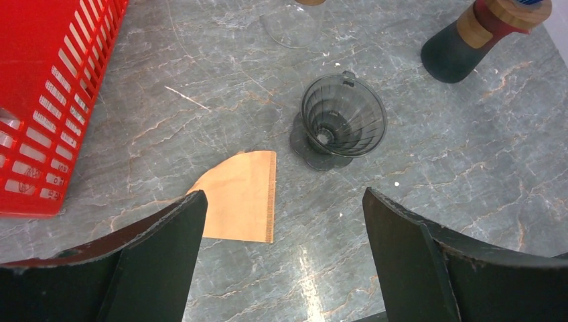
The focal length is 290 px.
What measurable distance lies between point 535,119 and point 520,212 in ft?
0.620

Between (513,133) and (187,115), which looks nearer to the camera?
(187,115)

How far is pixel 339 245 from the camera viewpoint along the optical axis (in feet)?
1.194

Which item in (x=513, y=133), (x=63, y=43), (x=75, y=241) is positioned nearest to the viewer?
(x=63, y=43)

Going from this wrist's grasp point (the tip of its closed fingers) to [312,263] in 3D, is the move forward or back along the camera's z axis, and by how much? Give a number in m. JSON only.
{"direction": "forward", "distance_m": 0.200}

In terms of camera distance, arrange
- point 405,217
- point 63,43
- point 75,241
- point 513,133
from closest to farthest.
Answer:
point 405,217
point 63,43
point 75,241
point 513,133

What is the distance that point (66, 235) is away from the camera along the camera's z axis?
305 millimetres

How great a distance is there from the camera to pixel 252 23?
17.42 inches

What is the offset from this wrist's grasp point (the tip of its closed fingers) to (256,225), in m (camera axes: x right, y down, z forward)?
(-0.036, 0.057, 0.198)

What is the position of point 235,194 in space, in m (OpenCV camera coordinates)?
(-0.064, 0.039, 0.351)

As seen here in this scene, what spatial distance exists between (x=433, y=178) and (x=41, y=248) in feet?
1.614

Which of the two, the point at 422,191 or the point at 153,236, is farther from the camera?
the point at 422,191

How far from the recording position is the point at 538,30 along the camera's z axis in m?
0.595

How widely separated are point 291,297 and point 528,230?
1.237ft

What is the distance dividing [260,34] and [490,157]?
1.354ft

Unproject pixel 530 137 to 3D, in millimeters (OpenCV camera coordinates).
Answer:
(418, -41, 494)

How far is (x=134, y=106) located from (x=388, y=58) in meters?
0.393

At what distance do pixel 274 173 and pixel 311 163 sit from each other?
5.2cm

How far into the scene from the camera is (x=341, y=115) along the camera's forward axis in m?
0.381

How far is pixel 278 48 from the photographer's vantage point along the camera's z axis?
438 mm

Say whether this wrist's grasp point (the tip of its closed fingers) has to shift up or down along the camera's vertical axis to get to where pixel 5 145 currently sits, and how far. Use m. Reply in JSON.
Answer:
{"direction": "up", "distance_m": 0.031}

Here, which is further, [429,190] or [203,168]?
[429,190]

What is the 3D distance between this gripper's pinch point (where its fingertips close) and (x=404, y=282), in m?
0.069

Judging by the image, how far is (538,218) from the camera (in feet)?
1.454

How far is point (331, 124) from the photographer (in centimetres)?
39.2

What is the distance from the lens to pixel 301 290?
33.8 centimetres

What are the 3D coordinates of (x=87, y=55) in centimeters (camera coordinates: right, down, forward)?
(-21.4, -11.3, 30.4)
